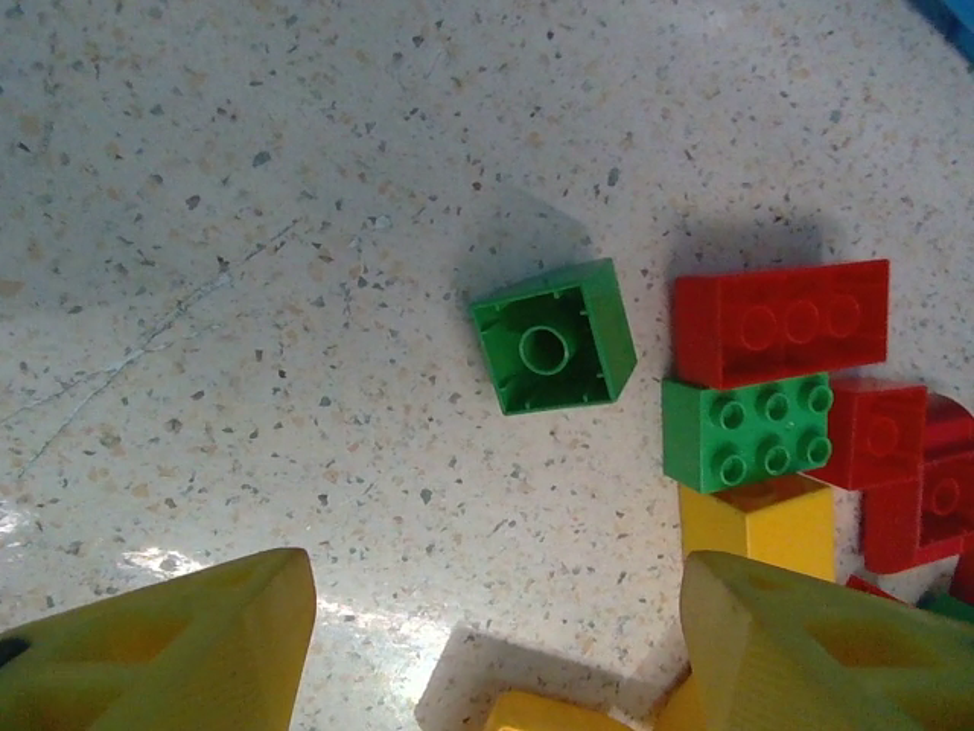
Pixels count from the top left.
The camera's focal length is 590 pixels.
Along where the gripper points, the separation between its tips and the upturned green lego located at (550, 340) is 7.8 cm.
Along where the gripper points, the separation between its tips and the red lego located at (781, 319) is 9.1 cm.
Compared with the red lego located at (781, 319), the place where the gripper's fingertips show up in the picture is lower.
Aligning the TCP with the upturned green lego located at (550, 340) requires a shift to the right.
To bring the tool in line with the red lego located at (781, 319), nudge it right.
